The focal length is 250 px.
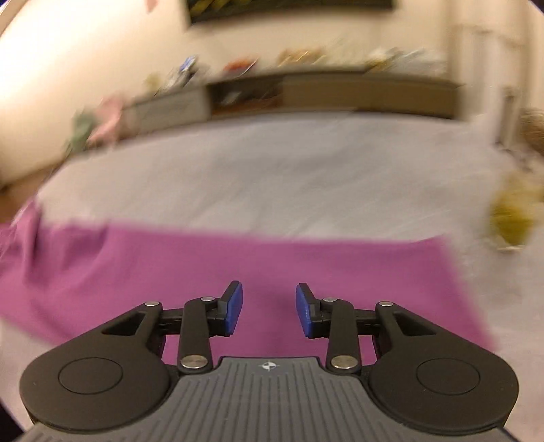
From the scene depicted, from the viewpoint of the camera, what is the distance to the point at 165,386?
0.048 m

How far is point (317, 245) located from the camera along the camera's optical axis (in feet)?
0.812

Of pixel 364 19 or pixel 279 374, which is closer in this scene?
pixel 279 374

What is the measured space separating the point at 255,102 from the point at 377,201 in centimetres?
151.5

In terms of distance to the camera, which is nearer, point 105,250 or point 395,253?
point 395,253

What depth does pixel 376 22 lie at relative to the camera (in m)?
1.187

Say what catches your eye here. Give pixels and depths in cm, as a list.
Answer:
- smooth grey sheet (272, 176): 35.5 cm

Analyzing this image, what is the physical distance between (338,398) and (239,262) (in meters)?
0.203

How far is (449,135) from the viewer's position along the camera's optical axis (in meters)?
0.415

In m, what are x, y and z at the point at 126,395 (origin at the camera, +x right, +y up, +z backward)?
(-0.033, -0.038, -0.042)

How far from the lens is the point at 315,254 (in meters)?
0.240

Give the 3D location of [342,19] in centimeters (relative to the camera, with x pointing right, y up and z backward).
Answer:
(47.7, 141.7, -122.8)

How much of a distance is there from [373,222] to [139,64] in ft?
7.431

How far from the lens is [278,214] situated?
0.295 meters

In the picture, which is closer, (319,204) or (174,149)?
(319,204)

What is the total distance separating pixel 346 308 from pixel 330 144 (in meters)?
0.373

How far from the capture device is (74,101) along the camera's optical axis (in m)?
1.802

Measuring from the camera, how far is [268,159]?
0.396 metres
